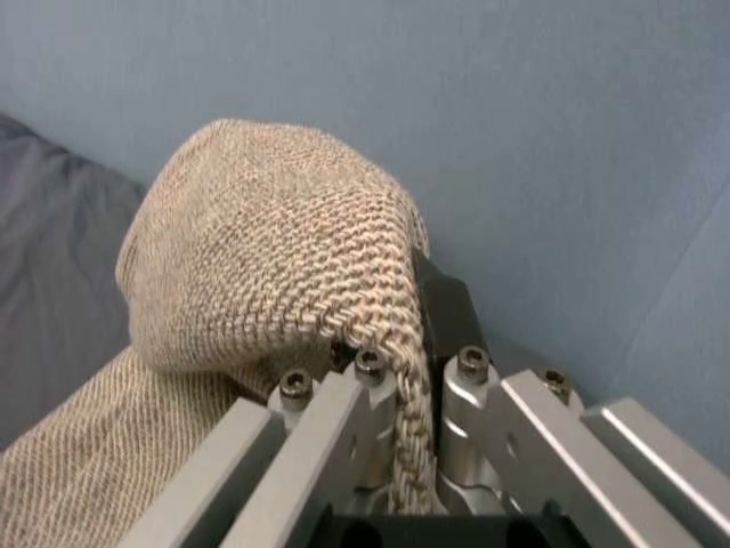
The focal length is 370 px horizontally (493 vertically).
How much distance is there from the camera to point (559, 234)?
0.413 m

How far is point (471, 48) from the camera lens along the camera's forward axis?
0.371 meters

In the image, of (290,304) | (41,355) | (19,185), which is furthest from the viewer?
(19,185)

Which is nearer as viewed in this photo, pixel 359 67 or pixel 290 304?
pixel 290 304

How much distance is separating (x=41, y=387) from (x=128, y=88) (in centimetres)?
35.8

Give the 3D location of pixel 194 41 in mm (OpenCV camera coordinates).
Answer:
(-216, -227, 475)

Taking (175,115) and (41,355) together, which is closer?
(41,355)

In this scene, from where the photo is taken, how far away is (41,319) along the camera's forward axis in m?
0.378

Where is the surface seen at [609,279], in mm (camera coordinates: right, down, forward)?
(276, 2, 410)

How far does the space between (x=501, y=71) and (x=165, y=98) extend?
452 millimetres

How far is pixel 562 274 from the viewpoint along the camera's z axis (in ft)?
1.404

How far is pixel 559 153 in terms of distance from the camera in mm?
381

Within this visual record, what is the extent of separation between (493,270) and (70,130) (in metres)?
0.701

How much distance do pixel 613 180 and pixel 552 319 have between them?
140 mm

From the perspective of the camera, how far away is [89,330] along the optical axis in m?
0.383

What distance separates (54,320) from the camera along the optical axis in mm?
382

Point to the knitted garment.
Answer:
[262, 263]

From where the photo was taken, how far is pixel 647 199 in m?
0.367
